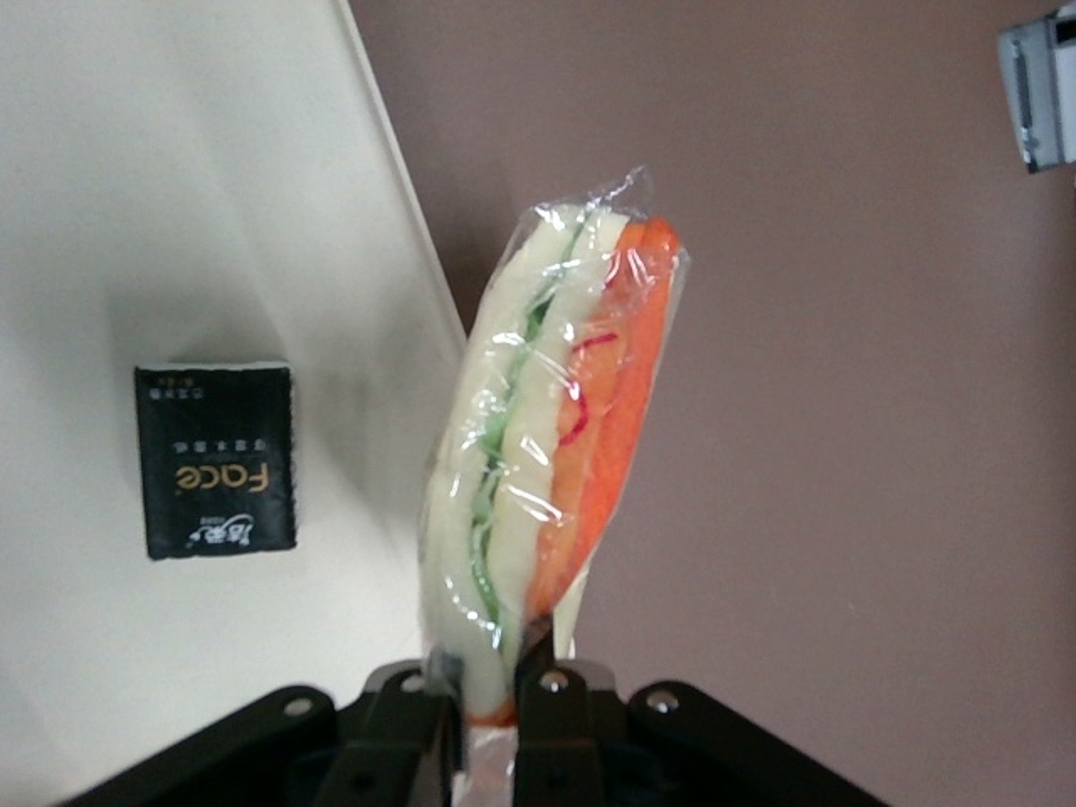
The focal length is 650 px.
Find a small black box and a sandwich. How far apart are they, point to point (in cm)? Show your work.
Small black box: pixel (216, 458), depth ~ 24.5 cm
Sandwich: pixel (548, 437), depth ~ 15.4 cm
Gap across the image ~ 12.7 cm
Depth gap = 24.5 - 15.4 = 9.1 cm
Total distance = sqrt(gap across the image**2 + depth gap**2) = sqrt(12.7**2 + 9.1**2) = 15.6 cm
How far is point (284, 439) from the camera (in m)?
0.253
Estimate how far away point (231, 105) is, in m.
0.255
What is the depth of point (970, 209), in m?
0.359
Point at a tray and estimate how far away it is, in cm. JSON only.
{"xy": [170, 204], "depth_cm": 25.4}
